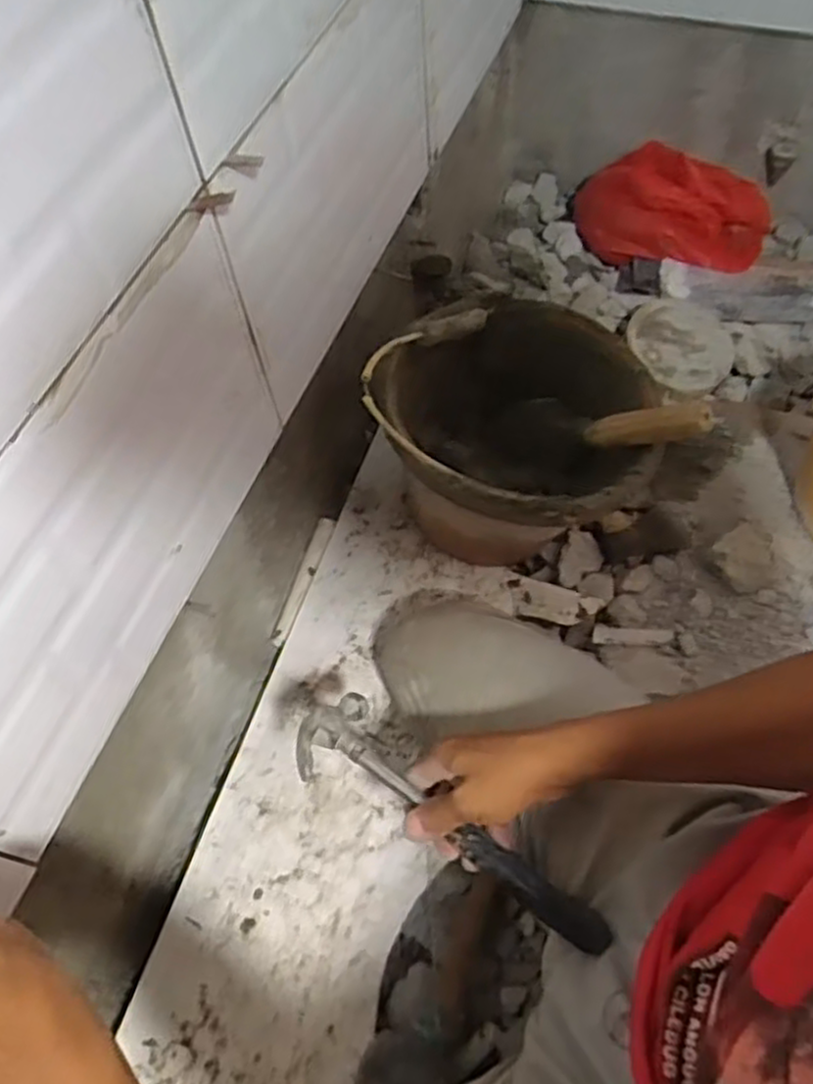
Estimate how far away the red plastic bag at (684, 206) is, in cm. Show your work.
Edges: (572, 203), (772, 216)
Actual size across the view: about 29.7 cm
Apparent size = sqrt((772 - 572)^2 + (216 - 203)^2) = 200 px
Focal length: about 780 px
Depth = focal length * actual size / apparent size = 780 * 29.7 / 200 = 115.8 cm
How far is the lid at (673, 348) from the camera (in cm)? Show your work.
Edges: (628, 346), (734, 346)
Actual size across the view: about 15.0 cm
Apparent size = 734 - 628 = 106 px
Depth = focal length * actual size / apparent size = 780 * 15.0 / 106 = 110.4 cm
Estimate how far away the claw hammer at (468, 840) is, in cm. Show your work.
Edges: (319, 705), (593, 955)
Actual size across the view: about 28.3 cm
Apparent size = sqrt((593 - 319)^2 + (955 - 705)^2) = 371 px
Depth = focal length * actual size / apparent size = 780 * 28.3 / 371 = 59.5 cm
